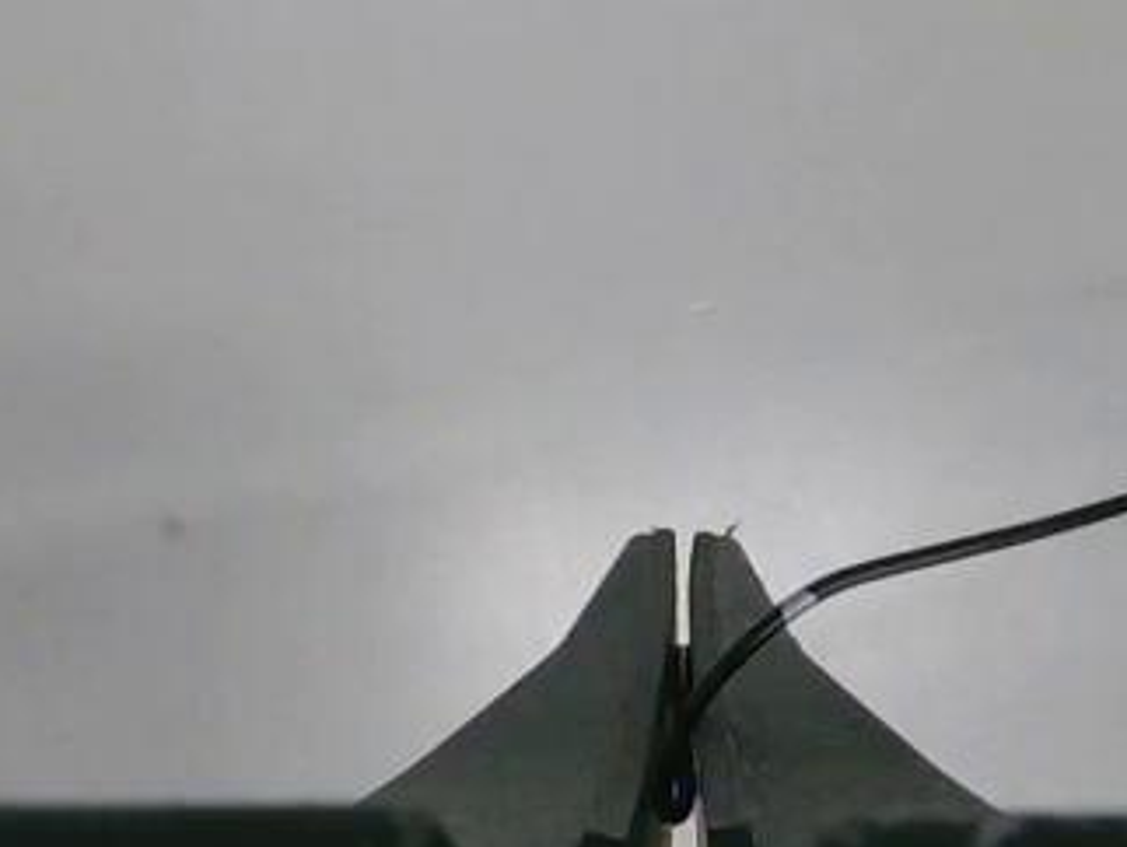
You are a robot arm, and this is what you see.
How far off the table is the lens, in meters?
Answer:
~0.328 m.
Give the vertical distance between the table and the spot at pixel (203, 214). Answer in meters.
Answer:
~0.000 m.
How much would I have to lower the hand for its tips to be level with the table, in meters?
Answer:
~0.180 m.
